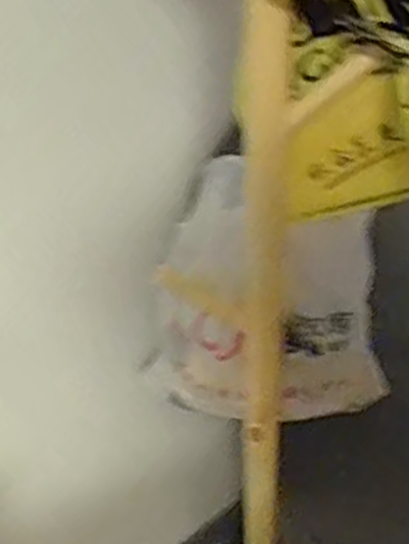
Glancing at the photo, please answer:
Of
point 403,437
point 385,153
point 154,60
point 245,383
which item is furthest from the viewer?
point 403,437

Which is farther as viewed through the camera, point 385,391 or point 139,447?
point 139,447

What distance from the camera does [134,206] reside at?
3.997 ft

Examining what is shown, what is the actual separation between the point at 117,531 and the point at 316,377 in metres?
0.847

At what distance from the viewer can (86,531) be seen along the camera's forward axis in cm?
147.9

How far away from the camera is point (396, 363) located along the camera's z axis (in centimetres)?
124.4

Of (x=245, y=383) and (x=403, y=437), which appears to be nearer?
(x=245, y=383)

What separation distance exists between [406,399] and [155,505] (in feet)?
1.698

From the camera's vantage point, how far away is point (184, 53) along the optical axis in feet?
3.369

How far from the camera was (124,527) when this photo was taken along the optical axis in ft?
4.886

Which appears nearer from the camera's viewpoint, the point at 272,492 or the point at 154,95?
the point at 272,492

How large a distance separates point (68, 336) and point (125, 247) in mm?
194

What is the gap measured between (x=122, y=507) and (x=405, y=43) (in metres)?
1.160

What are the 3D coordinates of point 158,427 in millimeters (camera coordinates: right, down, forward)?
(-79, 271, 1427)

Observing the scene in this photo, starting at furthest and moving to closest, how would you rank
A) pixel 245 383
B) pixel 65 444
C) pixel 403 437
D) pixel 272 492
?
pixel 65 444 > pixel 403 437 > pixel 272 492 > pixel 245 383

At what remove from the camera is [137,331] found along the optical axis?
1.355 m

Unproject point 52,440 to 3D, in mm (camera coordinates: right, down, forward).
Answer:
(-260, 291, 1423)

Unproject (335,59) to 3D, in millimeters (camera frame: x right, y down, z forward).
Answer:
(90, -147, 554)

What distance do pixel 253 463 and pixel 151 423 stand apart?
23.44 inches

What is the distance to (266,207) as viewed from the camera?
2.030 ft

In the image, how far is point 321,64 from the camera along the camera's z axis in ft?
1.810

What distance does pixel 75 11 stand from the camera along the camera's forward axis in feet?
3.486

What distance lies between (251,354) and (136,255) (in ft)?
1.878
